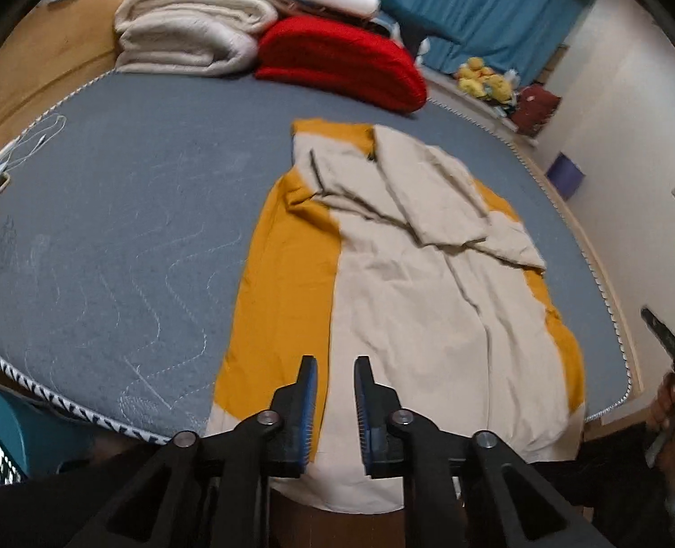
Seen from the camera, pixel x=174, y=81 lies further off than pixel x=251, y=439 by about 21.3 inches.
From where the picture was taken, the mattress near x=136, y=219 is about 13.2 inches away.
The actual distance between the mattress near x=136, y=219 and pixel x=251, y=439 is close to 16.2 inches.
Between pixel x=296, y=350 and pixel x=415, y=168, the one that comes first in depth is pixel x=296, y=350.
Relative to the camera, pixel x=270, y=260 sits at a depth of 13.5 inches.
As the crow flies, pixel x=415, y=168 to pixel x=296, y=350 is 17.2 inches.
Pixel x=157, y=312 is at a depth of 10.8 inches.
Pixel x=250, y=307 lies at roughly 11.8 inches from the camera.
